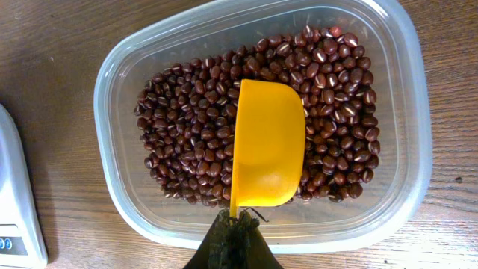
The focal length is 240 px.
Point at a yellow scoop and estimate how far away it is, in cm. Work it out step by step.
Pixel: (269, 140)
Opposite edges: (234, 147), (303, 152)
Size in the image = √((303 - 234)² + (152 - 147)²) = 69 px
Actual size ≈ 2.8 cm
Depth = focal length · actual size / size in the image = 240 · 2.8 / 69 = 9.7 cm
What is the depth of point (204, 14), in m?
0.113
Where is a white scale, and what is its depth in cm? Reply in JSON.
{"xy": [22, 245], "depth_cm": 26.5}
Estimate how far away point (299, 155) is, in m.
0.098
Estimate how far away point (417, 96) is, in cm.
8.9
